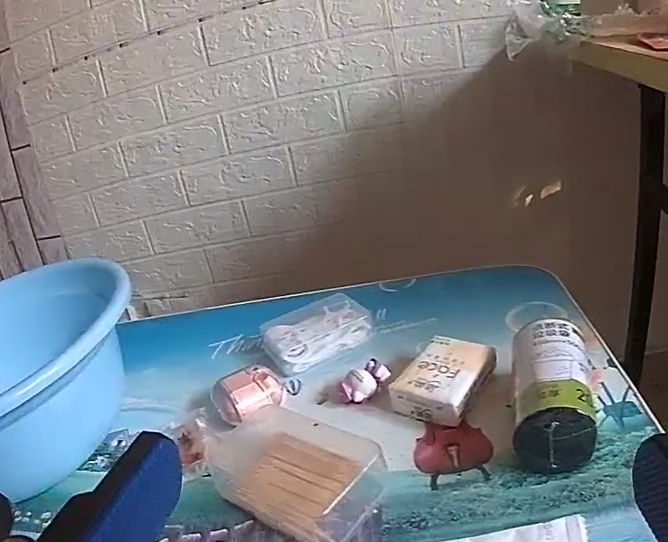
Q: Tell me how far into the scene the spot at pixel (x=183, y=205) sits, measured from the camera. Use cm.
A: 93.5 centimeters
Q: Which lies at a shorter distance from the camera: the spot at pixel (x=119, y=296) or the spot at pixel (x=27, y=451)?
A: The spot at pixel (x=27, y=451)
Q: distance the spot at pixel (x=228, y=434) and the spot at pixel (x=1, y=23)
Use cm.
A: 92.9 centimeters
Q: Is the spot at pixel (x=657, y=384) nearer to the camera than the spot at pixel (x=1, y=23), or the other way round?
A: The spot at pixel (x=1, y=23)
Q: Estimate depth: the spot at pixel (x=523, y=165). Use cm.
A: 83.8 centimeters
Q: What depth does the camera see the spot at pixel (x=228, y=434) at? Use cm.
A: 34.3 centimeters
Q: What's the straight distance from the spot at pixel (x=119, y=296) over to the spot at pixel (x=183, y=205)? Use cm.
A: 61.3 centimeters
